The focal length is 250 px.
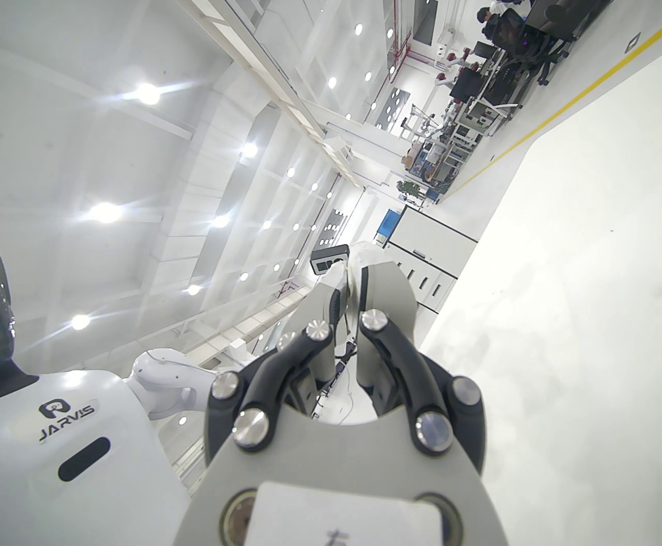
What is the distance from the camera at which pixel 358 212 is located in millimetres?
5972

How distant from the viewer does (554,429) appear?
192 mm

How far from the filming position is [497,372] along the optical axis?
304 millimetres

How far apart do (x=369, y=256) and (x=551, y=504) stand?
244 millimetres

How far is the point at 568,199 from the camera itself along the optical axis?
0.326 metres

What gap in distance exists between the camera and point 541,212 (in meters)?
0.380

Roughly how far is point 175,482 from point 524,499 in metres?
0.479

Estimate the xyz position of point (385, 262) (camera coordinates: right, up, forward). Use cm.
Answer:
(2.4, -0.2, 10.5)

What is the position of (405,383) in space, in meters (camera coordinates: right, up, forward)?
(0.021, -0.035, 0.068)

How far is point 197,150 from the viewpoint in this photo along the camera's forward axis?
305.8 cm

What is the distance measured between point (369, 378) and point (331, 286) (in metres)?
0.039

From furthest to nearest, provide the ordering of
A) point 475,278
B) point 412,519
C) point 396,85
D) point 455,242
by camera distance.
point 396,85 > point 455,242 > point 475,278 > point 412,519

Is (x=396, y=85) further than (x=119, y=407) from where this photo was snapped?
Yes

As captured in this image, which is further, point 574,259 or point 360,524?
point 574,259

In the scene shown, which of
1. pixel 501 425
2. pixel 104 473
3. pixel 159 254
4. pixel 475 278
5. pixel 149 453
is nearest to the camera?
pixel 501 425

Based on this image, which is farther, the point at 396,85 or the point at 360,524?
the point at 396,85

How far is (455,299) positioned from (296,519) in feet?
1.958

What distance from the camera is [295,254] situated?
6.411 m

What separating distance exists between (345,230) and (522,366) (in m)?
5.868

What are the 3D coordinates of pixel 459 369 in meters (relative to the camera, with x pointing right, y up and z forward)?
(0.213, -0.185, 0.394)

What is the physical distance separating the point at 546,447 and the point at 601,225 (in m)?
0.233

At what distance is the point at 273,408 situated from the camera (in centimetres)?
6.3

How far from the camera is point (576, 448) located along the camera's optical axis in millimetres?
165
